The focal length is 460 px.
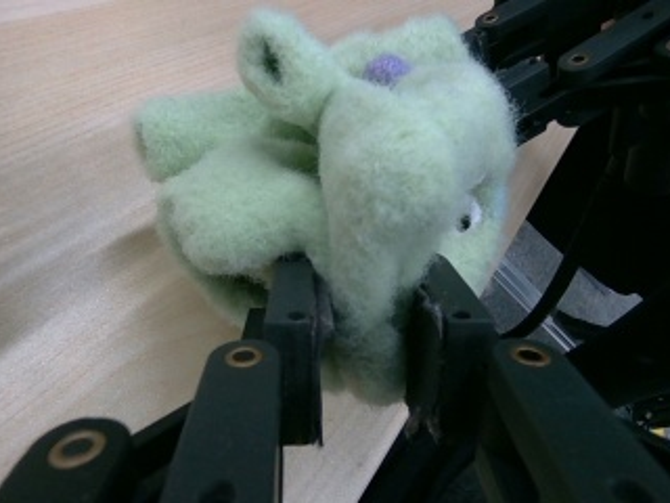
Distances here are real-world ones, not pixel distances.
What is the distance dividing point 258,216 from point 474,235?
4.7 cm

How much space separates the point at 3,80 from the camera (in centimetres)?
13.8

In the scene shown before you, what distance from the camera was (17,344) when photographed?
109 millimetres

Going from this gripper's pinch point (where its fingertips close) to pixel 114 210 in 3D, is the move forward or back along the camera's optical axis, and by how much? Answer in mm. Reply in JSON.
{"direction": "forward", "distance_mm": 23}

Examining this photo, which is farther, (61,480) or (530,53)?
(530,53)

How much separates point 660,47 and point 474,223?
8.1cm

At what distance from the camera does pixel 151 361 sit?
123mm

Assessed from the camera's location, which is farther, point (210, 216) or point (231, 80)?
point (231, 80)

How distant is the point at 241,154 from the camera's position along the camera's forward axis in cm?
10.1

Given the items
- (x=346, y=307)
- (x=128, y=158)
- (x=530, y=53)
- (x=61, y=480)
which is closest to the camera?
(x=61, y=480)

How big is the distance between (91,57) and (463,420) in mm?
167

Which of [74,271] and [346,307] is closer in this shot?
[346,307]

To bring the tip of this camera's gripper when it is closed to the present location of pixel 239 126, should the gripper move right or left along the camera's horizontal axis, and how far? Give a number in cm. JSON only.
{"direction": "left", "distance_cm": 3.0}

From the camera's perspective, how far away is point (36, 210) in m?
0.126

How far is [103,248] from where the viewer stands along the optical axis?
0.130 metres

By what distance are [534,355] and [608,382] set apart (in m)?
0.375

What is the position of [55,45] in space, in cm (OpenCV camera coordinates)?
(-9.7, -7.1, 15.3)

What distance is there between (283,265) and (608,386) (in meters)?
0.384

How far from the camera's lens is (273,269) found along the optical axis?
0.094 meters

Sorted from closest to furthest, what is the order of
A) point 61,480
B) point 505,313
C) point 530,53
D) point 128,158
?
point 61,480
point 128,158
point 530,53
point 505,313

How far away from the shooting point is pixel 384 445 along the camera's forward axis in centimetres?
14.5

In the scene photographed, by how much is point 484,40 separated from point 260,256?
124 mm

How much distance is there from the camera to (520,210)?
24.6 cm

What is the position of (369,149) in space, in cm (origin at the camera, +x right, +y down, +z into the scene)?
(0.6, -1.7, 7.6)

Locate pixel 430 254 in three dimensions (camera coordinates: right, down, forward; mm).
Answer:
(19, 1, 90)

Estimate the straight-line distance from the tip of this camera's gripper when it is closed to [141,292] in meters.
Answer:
0.064

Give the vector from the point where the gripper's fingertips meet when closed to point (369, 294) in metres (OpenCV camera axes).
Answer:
(0.000, 0.001, -0.028)
